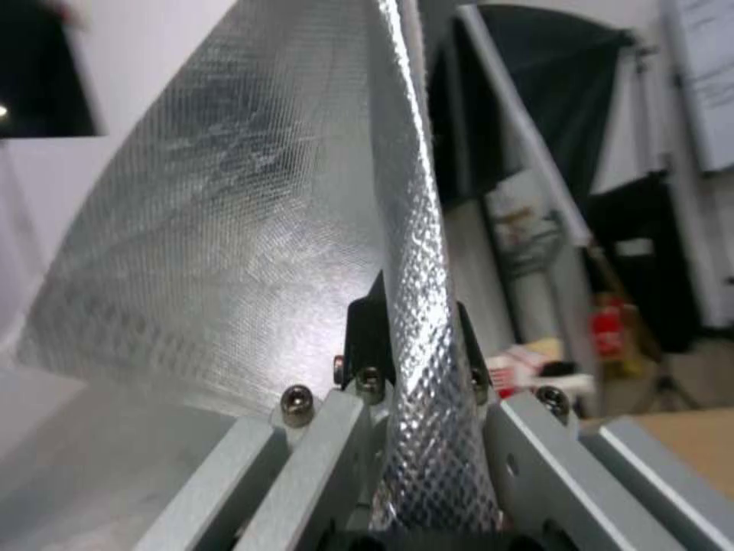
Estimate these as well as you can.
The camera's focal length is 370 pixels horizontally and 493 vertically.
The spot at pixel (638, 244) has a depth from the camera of 2.24 m.
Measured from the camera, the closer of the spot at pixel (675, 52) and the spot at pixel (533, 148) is the spot at pixel (533, 148).
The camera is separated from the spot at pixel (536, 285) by 1.70 m.
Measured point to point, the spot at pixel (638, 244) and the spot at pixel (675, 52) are 0.80 m apart.
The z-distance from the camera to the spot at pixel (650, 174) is 2.11 m.
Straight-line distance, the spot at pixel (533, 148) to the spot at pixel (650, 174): 1.50 m.
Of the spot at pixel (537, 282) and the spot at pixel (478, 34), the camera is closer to the spot at pixel (478, 34).
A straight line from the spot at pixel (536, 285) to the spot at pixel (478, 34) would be 0.94 m long.
